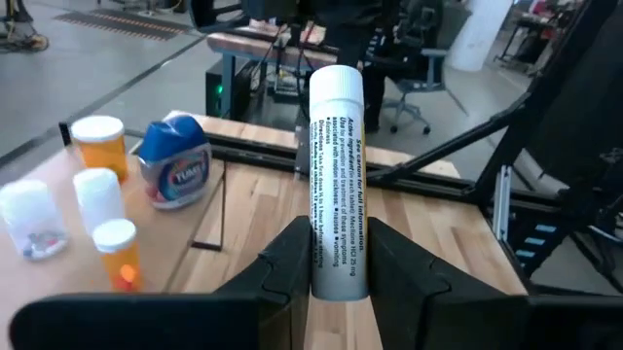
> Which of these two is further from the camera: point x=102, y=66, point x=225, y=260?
Point x=102, y=66
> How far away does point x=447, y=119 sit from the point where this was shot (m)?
3.51 m
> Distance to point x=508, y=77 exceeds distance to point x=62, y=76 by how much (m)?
2.59 m
